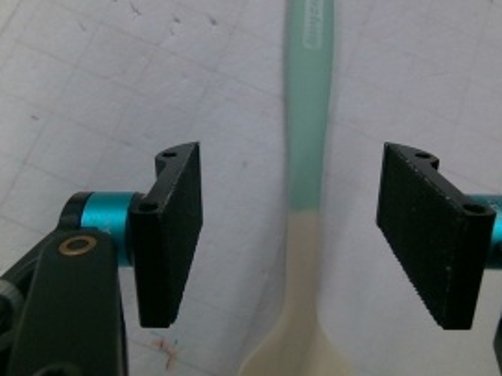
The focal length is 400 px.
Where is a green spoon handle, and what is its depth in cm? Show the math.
Pixel: (310, 2)
Endpoints: (286, 80), (329, 80)
Apparent size = 329 - 286 = 43 px
True size ≈ 1.6 cm
Depth = focal length * true size / apparent size = 400 * 1.6 / 43 = 14.9 cm
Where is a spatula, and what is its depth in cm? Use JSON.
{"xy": [294, 352], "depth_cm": 13.5}
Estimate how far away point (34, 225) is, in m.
0.136
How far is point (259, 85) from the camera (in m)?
0.154
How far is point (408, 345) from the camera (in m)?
0.141
